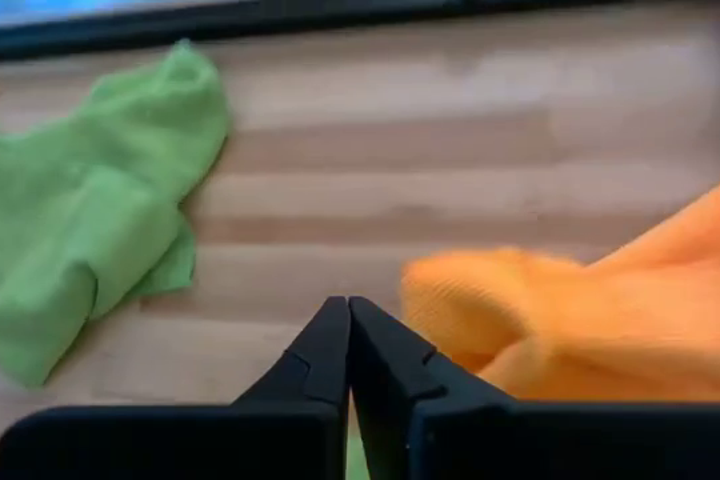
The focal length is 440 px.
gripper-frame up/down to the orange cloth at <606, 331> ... down by 2.5 cm
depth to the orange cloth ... 14.8 cm
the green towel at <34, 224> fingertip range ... 22.7 cm
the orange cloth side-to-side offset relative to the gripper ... right by 9.1 cm
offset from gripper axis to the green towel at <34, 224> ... left by 17.4 cm, down by 2.4 cm
